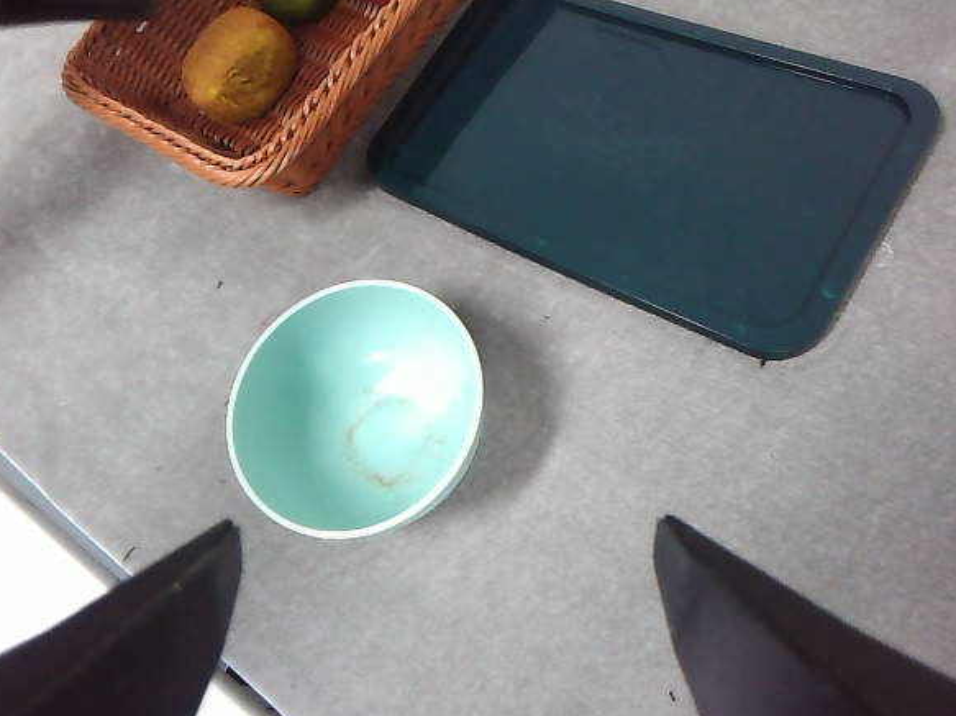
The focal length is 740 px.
The in-plane displacement between the gripper axis and the flat dark tray @ (656, 161) amounts to 11.0 cm right and 3.1 cm up.
For the fingertips to be even with the flat dark tray @ (656, 161), the arm must advance 29.9 cm.
